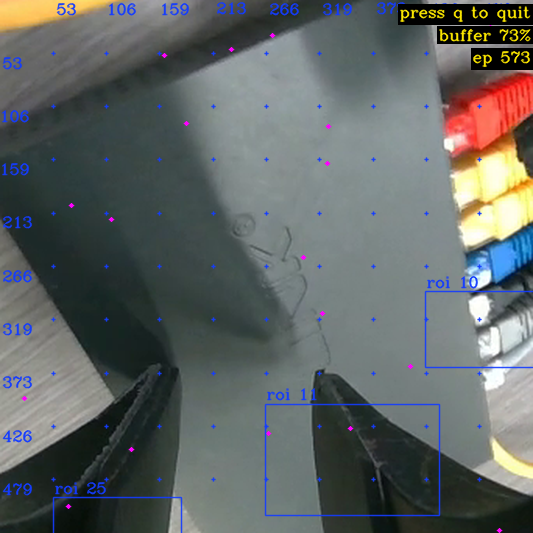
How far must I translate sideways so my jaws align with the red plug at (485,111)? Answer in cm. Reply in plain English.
That's 6 cm right.
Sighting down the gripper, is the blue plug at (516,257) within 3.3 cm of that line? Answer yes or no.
No.
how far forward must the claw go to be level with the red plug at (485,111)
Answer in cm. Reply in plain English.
Close to 6 cm.
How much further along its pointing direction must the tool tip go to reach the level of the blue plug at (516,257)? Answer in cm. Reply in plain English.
Roughly 4 cm ahead of the tips.
